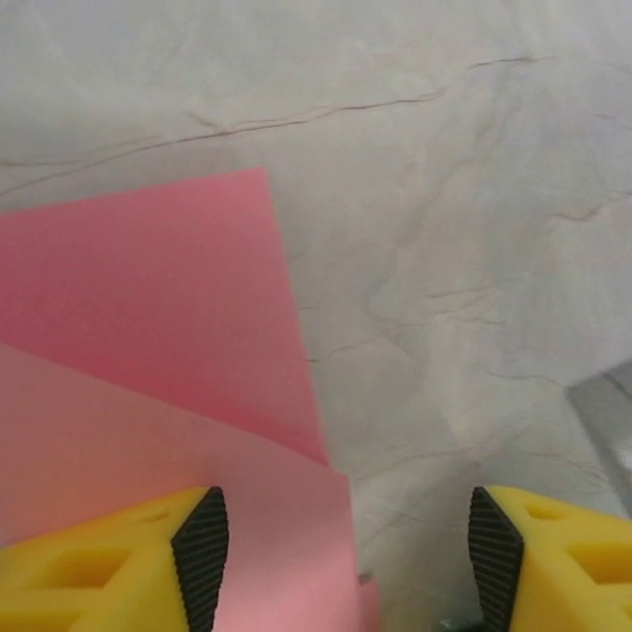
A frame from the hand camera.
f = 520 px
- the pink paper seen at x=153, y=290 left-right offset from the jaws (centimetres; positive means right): -3.5
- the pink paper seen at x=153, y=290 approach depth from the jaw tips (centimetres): 1.9
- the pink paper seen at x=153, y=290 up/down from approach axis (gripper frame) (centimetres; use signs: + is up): 3.5
